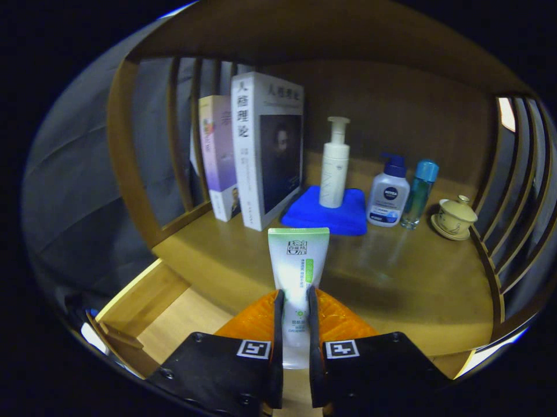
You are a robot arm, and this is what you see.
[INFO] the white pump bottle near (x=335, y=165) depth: 29.0 cm
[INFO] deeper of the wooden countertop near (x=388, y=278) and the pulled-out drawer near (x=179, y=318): the pulled-out drawer
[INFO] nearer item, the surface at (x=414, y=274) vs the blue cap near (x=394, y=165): the surface at (x=414, y=274)
